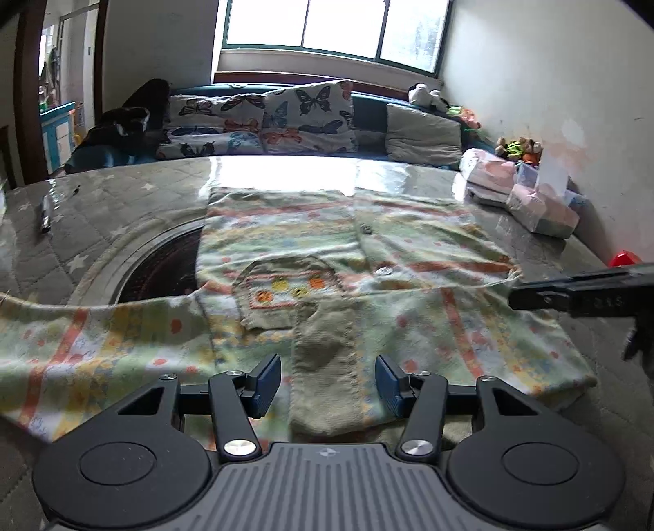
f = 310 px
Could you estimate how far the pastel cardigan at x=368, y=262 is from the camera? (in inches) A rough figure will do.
Looks like 11 inches.

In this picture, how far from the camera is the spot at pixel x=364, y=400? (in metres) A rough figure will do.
0.15 metres.

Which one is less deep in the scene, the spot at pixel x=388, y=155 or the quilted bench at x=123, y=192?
The quilted bench at x=123, y=192, I think.

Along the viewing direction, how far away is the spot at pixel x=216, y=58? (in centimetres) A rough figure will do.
159 centimetres or so.

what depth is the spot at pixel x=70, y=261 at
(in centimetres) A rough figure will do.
I'd estimate 21 centimetres.

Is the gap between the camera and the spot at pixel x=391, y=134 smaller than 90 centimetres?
no

